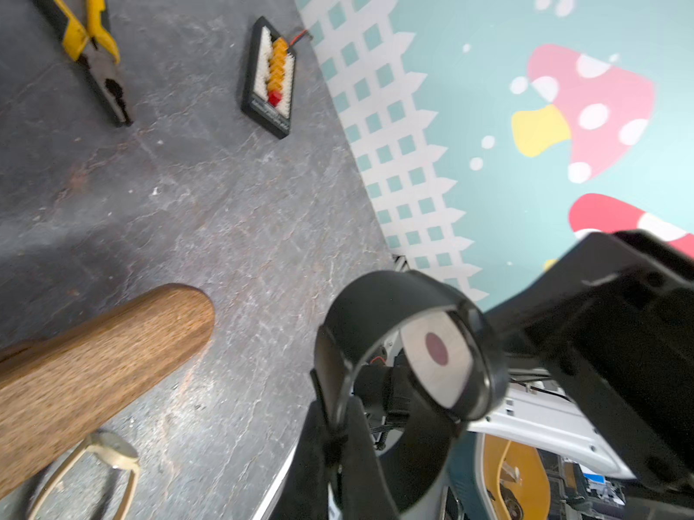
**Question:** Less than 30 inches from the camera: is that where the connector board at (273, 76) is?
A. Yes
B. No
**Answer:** A

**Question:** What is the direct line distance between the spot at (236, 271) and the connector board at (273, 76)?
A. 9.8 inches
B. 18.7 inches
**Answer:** A

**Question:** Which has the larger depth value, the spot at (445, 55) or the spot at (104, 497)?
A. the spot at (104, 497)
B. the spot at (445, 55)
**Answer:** B

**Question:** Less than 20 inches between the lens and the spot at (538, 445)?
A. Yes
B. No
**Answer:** A

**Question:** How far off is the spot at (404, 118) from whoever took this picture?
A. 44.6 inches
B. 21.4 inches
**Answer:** B

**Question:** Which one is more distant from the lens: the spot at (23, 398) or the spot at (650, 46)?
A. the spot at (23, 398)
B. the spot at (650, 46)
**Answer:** B

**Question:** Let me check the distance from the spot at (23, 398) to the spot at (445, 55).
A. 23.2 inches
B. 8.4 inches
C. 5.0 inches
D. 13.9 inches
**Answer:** A

